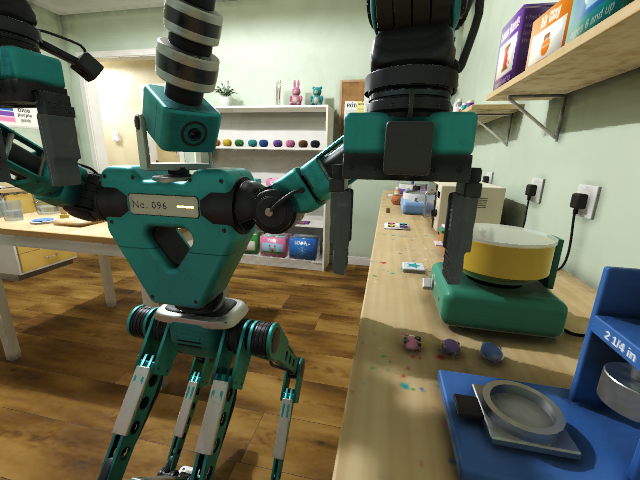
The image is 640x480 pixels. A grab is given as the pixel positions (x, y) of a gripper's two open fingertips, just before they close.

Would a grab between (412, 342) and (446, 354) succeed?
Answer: No

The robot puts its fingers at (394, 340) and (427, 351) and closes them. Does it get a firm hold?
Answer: Yes

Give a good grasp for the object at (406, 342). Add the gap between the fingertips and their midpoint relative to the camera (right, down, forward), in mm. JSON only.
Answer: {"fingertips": [[395, 342], [427, 348]], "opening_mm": 50, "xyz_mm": [149, 172, 507]}

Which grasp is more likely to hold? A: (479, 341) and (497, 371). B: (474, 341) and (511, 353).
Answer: A

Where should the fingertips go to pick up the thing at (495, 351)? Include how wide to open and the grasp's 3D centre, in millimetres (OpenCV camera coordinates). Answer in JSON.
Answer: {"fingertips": [[472, 350], [510, 362]], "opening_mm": 53, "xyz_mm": [265, 180, 482]}

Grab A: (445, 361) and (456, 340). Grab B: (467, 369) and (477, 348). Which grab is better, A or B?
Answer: A

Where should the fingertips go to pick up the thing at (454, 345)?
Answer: [[428, 348], [472, 355]]

